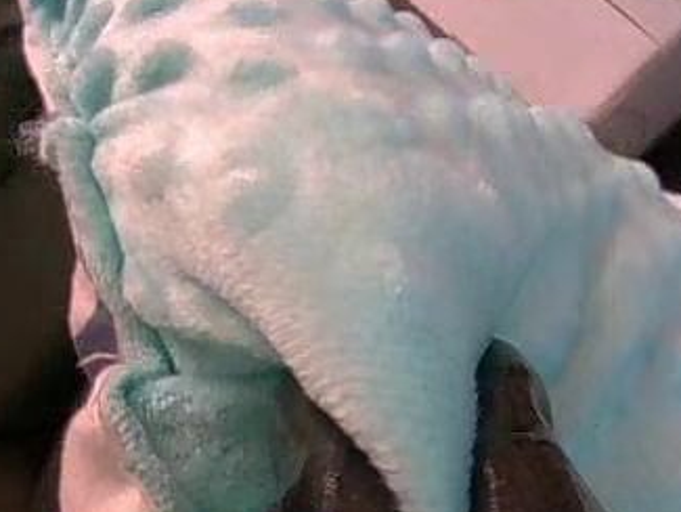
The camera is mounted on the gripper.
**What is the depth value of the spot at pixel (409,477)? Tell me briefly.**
Maybe 2.7 inches.

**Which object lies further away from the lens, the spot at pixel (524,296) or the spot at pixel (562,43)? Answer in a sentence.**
That would be the spot at pixel (562,43).

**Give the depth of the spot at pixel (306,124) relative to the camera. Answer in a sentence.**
That's 4.0 inches.

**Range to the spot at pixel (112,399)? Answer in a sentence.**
The spot at pixel (112,399) sits about 4.1 inches away.

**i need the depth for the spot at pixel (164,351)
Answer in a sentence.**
I'd say 4.2 inches.

